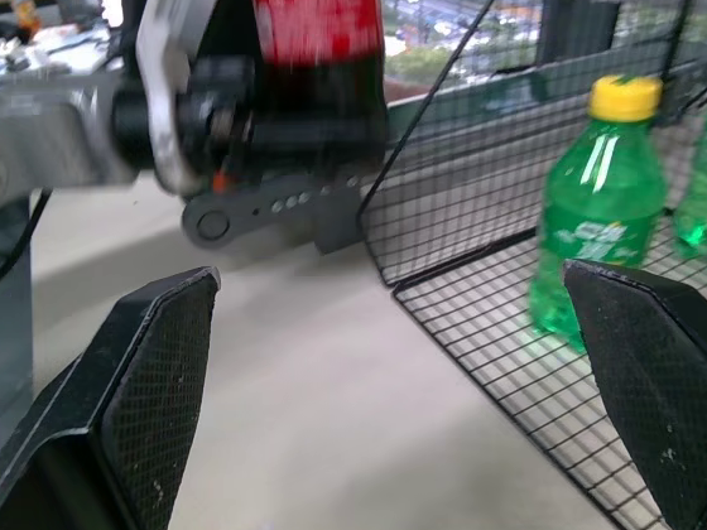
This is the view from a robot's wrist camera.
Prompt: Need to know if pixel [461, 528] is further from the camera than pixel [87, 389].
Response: yep

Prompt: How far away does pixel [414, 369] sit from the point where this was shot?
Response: approximately 29.6 cm

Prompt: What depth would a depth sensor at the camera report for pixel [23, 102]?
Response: approximately 22.5 cm

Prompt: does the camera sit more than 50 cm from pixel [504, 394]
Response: nope

